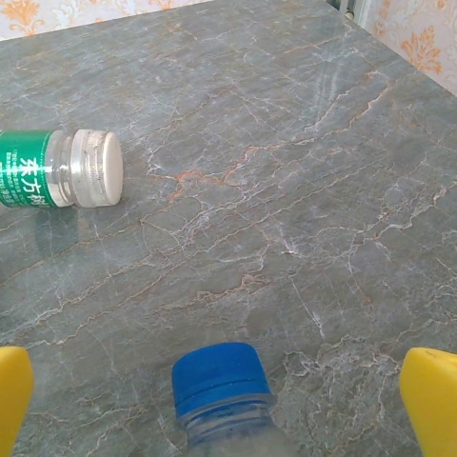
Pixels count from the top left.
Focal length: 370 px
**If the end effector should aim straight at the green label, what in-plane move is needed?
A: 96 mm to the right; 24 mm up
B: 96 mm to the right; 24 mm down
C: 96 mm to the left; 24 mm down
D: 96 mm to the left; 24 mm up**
D: 96 mm to the left; 24 mm up

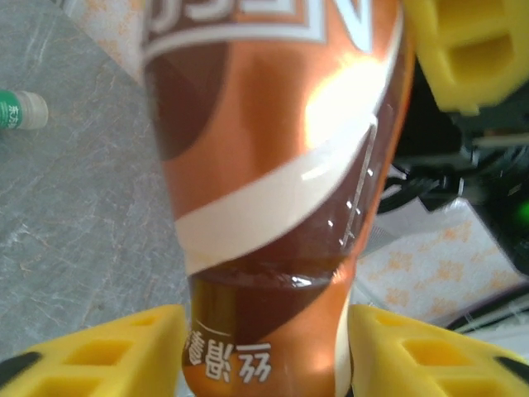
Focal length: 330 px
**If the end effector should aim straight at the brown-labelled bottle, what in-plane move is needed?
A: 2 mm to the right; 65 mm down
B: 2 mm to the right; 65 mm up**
B: 2 mm to the right; 65 mm up

